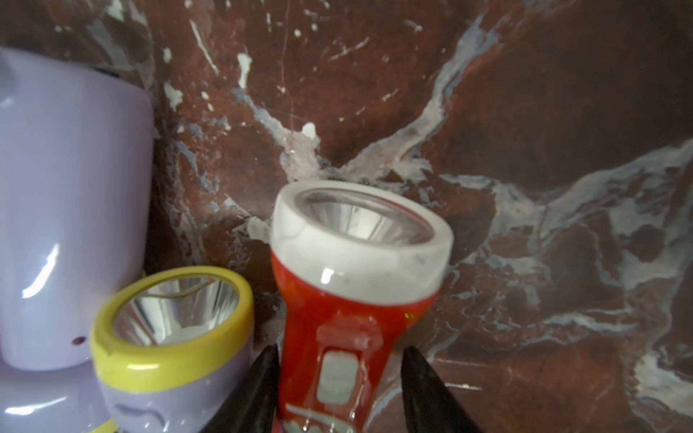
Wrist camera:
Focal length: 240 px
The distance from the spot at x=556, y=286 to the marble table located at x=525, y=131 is fifty-nine millimetres.
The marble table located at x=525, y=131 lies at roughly eighty-three millimetres from the camera.
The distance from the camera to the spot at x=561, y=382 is one hundred eight millimetres.
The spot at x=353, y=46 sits eighty millimetres from the camera.
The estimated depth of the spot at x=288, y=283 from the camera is sixty-three millimetres.
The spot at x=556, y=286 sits ninety-seven millimetres from the camera.
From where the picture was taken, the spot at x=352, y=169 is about ninety-one millimetres away.
